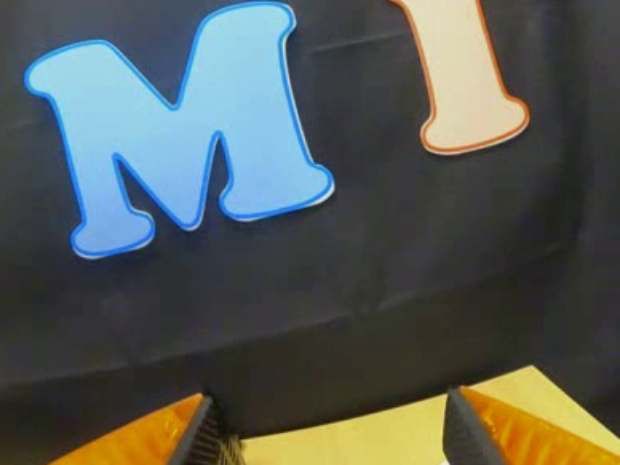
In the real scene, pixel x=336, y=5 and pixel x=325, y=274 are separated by 40 centimetres, point to point.
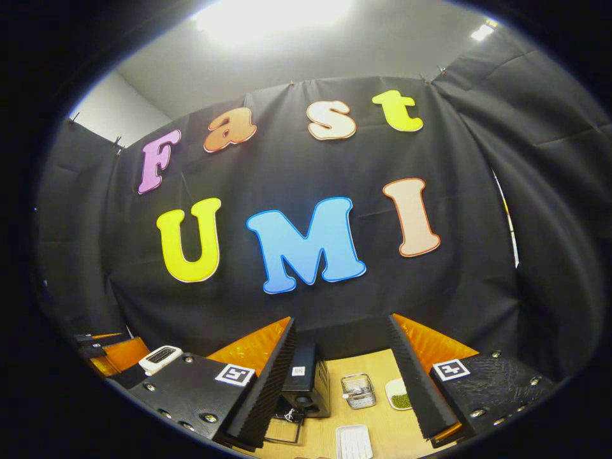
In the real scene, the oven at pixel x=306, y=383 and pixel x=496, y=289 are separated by 78 centimetres, point to point.
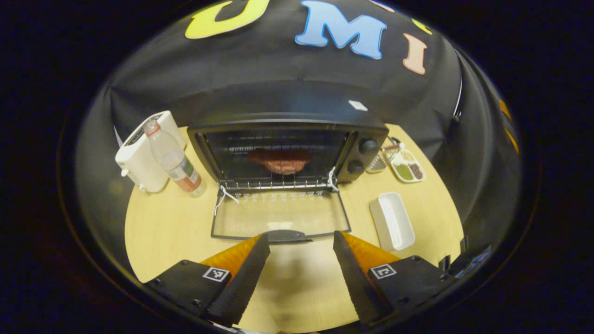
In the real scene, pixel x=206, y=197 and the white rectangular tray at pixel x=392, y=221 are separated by 46 centimetres, point to point.
